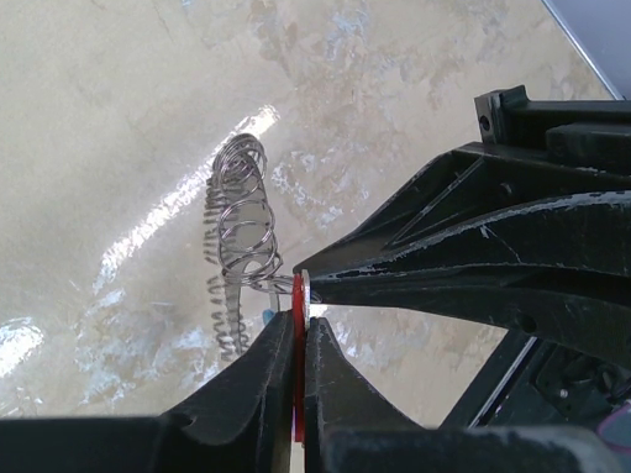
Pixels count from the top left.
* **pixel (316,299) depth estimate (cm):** 17.8
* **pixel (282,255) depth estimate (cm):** 43.5
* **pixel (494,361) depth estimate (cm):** 49.9
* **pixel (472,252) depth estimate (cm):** 14.3
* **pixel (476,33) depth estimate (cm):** 52.0
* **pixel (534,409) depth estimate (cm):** 50.4
